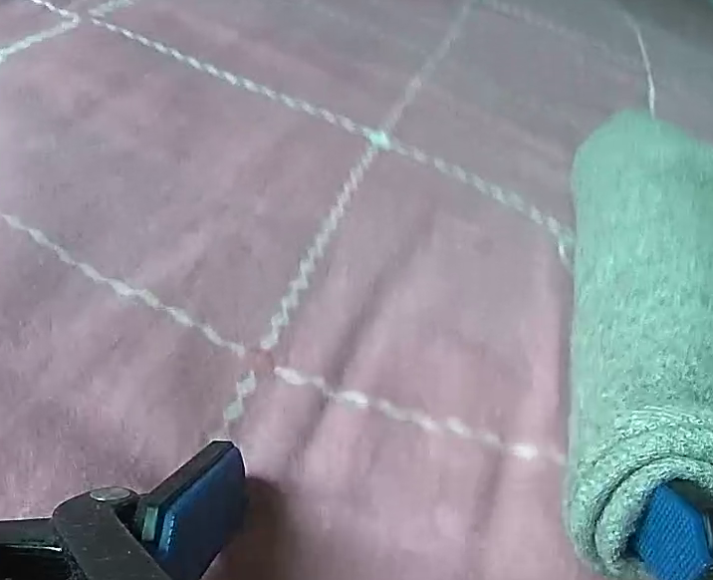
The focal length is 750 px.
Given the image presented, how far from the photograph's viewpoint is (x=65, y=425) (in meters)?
0.15

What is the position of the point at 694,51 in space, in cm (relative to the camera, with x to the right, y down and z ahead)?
(36.1, -26.0, 72.7)

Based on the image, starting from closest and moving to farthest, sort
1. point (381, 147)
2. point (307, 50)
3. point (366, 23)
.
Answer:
1. point (381, 147)
2. point (307, 50)
3. point (366, 23)

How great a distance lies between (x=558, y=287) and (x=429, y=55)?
205 mm

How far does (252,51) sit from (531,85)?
176mm

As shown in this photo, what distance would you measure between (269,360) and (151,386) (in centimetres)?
3.2

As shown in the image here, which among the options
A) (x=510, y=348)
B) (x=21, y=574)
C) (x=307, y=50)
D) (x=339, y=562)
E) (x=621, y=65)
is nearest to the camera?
(x=21, y=574)

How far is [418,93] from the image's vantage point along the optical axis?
0.36 metres

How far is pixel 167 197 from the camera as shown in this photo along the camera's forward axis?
0.760 feet

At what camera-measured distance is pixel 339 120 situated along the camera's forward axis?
315 mm

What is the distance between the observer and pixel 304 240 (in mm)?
235

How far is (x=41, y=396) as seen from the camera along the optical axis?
0.515 ft

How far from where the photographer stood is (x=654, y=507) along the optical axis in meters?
0.13

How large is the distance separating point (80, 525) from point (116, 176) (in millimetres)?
157

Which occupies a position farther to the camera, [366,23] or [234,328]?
[366,23]

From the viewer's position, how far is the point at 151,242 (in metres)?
0.21

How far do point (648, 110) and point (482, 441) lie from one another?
376 millimetres

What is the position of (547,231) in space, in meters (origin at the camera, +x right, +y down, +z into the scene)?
(0.076, -0.023, 0.295)

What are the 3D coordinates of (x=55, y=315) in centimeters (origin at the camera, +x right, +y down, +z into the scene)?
(-7.5, 0.6, 17.7)

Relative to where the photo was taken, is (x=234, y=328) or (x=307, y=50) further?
(x=307, y=50)

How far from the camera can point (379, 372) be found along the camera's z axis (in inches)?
7.84

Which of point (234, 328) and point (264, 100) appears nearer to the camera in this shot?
point (234, 328)

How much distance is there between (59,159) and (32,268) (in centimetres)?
5.6
